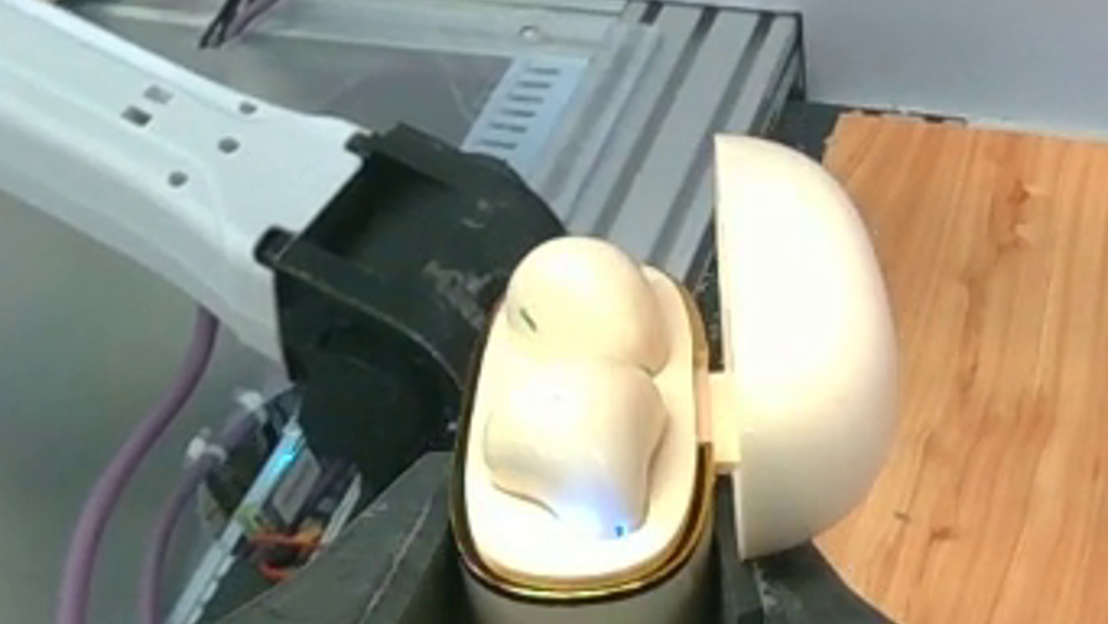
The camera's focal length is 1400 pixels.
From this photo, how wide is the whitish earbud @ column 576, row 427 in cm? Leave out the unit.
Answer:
1.3
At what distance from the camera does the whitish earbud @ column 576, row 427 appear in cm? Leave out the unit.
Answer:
11.1
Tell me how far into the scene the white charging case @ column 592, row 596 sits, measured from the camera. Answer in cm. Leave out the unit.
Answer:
10.9
